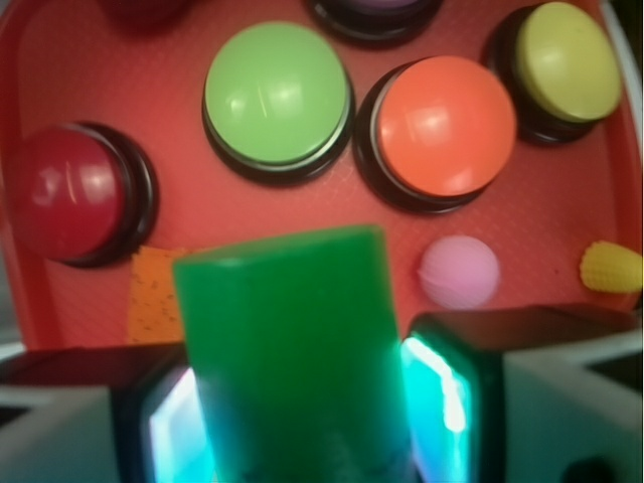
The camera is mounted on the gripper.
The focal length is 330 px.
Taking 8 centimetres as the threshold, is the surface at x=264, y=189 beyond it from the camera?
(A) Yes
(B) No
A
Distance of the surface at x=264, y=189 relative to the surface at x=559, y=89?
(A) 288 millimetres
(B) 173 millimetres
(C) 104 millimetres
B
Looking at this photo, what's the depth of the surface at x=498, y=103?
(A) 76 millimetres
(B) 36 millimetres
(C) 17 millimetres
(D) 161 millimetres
D
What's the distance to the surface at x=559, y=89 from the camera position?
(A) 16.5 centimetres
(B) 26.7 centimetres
A
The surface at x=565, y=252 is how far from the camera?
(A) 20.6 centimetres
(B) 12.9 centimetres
A
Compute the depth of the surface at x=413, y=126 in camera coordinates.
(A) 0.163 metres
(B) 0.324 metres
A
